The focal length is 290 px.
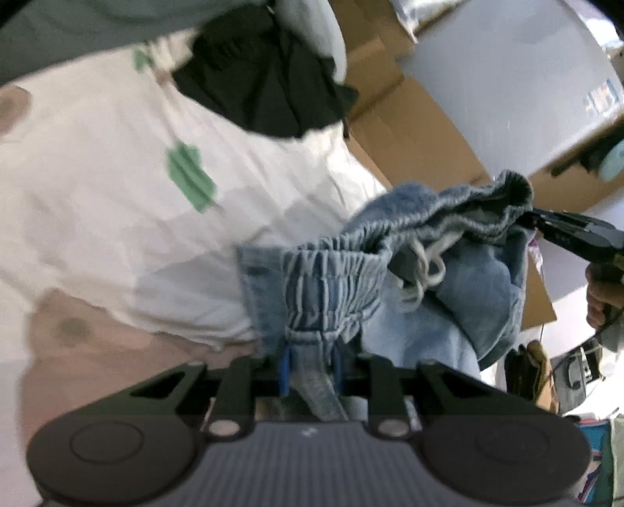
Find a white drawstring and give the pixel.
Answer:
(427, 273)

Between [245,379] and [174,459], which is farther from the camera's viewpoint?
[245,379]

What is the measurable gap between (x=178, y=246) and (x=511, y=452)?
24.0cm

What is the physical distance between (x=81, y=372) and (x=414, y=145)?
73.2 cm

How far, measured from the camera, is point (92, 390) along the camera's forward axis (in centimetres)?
12.2

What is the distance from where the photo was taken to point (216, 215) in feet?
0.845

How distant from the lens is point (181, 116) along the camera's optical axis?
0.898ft

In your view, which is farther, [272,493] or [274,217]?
[274,217]

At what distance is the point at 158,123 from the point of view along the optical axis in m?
0.249

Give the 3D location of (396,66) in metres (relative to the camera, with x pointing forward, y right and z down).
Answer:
(0.553, 0.203, -0.489)

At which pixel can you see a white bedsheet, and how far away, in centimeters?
[98, 187], 18.5 centimeters

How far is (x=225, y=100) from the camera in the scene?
12.54 inches

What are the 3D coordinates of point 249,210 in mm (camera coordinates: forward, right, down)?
(289, -65, -60)

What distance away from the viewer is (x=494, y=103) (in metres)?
0.517

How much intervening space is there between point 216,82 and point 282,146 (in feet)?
0.438

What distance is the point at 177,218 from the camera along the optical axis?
9.00 inches

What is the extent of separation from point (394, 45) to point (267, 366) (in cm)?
73.1

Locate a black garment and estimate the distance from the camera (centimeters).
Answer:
(265, 86), 34.8 centimeters

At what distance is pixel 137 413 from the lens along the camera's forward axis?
0.184ft

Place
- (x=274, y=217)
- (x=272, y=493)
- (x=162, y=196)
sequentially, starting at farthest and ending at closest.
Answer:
(x=274, y=217), (x=162, y=196), (x=272, y=493)
